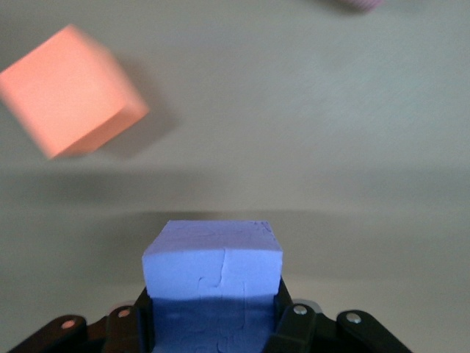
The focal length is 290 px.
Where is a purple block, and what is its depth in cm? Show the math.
Pixel: (213, 271)
Edges: (147, 286), (277, 286)
Size in the image = 277 - 147 = 130 px
Physical size ~ 5.8 cm
Distance from the camera = focal length * physical size / size in the image = 290 * 5.8 / 130 = 12.9 cm
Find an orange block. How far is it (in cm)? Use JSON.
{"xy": [72, 97], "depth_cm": 18.7}
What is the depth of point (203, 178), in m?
0.258
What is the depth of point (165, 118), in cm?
25.0
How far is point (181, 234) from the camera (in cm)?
14.5
